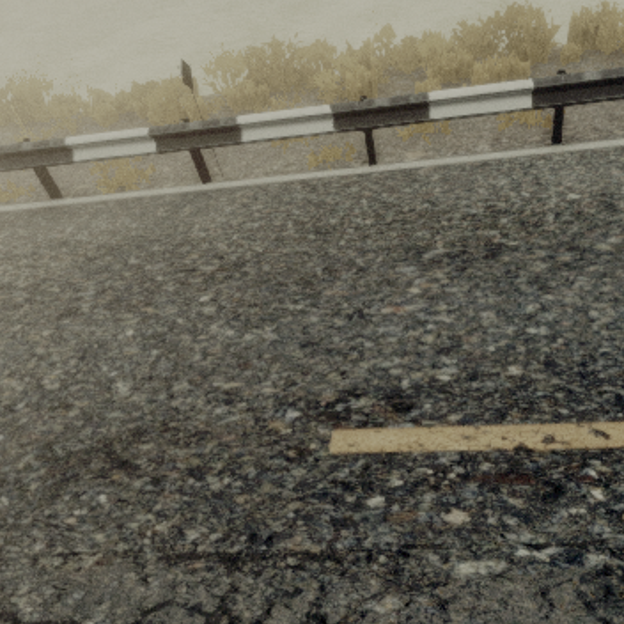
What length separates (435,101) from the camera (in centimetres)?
554

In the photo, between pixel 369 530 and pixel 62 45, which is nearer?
pixel 369 530

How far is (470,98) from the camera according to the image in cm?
549

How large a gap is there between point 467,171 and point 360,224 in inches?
53.4

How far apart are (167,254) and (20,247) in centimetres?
190

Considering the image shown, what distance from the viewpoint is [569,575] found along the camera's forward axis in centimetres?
271

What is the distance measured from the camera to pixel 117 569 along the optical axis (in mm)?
3297

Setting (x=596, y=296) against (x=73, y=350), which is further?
(x=73, y=350)

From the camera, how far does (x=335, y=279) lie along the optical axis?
4819mm

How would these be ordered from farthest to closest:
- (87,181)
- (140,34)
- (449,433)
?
(140,34) → (87,181) → (449,433)

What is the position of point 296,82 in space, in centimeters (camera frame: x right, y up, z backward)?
(-19, 347, -868)

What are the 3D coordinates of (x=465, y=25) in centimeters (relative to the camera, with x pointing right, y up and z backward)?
(236, 435, -854)

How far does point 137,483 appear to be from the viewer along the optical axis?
3699mm

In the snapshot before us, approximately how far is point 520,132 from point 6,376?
5.82 meters

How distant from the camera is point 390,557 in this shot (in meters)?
2.98

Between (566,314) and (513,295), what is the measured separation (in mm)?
421

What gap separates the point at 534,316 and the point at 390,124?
2743mm

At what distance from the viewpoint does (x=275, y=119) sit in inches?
233

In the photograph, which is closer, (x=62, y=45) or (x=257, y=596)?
(x=257, y=596)

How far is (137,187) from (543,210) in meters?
4.77

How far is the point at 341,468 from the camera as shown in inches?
135

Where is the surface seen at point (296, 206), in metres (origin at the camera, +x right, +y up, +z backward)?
(-0.13, 1.09, -5.91)

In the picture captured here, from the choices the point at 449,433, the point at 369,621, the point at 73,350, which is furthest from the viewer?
the point at 73,350
